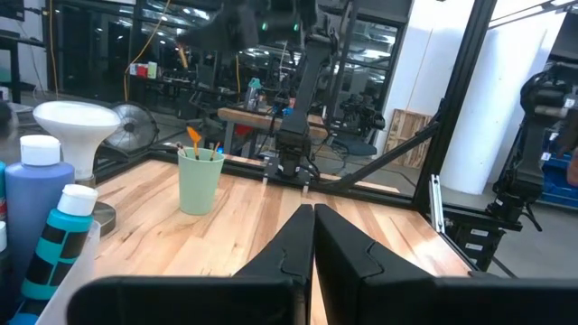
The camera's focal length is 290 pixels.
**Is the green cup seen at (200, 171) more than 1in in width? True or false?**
true

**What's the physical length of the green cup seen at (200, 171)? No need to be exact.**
12cm

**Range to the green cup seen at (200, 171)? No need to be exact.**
49cm

